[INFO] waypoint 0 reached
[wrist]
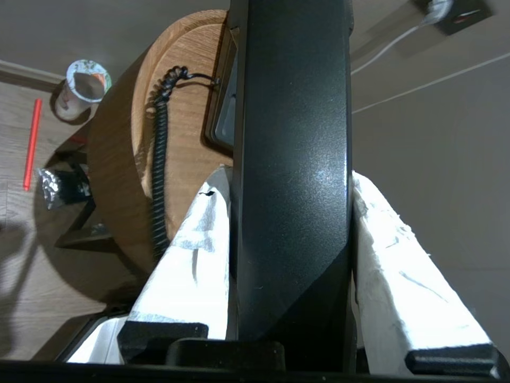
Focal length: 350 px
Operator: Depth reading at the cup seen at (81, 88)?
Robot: It's roughly 805 mm from the lens.
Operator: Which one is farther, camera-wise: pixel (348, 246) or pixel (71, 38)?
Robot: pixel (71, 38)
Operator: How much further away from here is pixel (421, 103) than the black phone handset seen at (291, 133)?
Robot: Pixel (421, 103) is 895 mm farther back.
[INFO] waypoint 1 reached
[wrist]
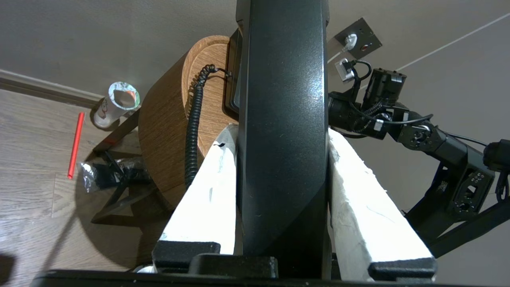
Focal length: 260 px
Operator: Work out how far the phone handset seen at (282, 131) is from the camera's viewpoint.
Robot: Roughly 96 mm.
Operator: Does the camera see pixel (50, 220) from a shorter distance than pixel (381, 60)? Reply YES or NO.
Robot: YES.
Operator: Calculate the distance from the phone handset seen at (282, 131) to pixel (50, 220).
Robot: Straight line: 898 mm.
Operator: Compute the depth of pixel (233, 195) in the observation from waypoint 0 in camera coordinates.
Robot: It's 94 mm away.
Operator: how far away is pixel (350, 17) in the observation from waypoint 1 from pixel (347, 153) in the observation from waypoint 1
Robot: About 753 mm.
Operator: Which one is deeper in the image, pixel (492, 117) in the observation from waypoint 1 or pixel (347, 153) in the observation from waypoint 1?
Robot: Pixel (492, 117) in the observation from waypoint 1 sits farther back.
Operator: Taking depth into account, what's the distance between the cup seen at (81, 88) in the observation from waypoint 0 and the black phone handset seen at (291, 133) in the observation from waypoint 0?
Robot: Close to 851 mm.
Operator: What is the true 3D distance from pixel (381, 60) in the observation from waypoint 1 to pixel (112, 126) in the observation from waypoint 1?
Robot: roughly 1012 mm
